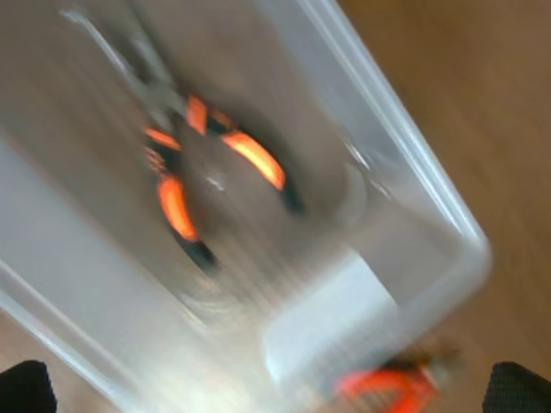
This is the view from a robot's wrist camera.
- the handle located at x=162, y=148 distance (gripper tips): 210 millimeters.
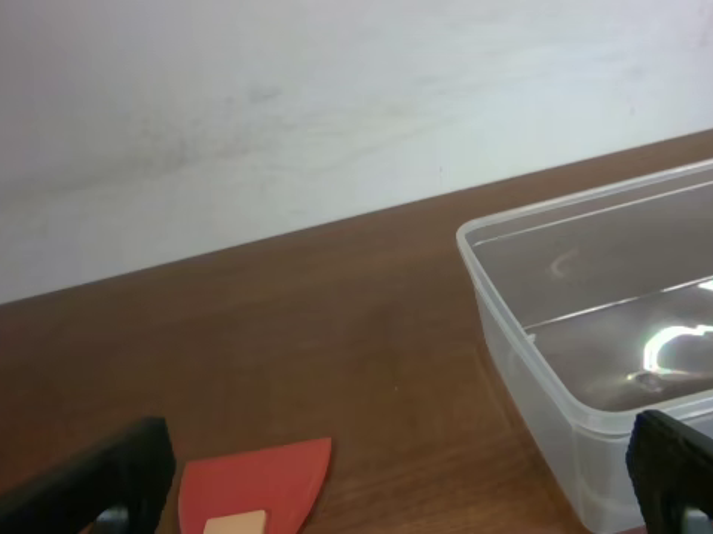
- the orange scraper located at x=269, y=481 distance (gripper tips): 231 millimeters.
